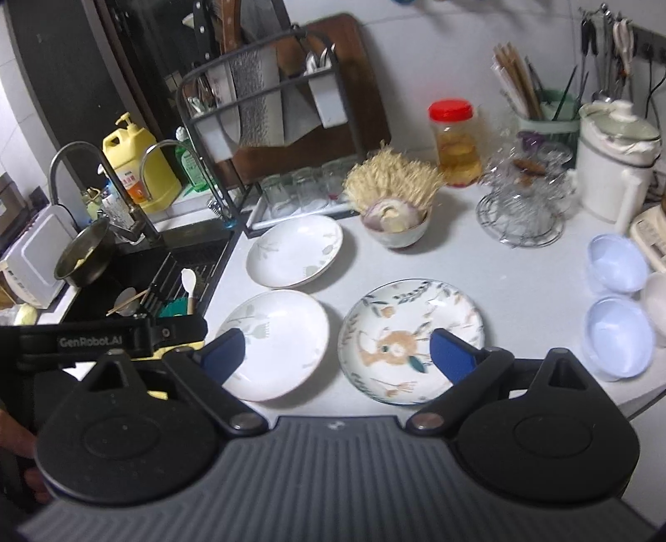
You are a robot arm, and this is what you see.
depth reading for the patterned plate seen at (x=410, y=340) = 0.38 m
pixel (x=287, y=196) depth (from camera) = 0.68 m
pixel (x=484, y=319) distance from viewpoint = 0.38 m
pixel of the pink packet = not in view
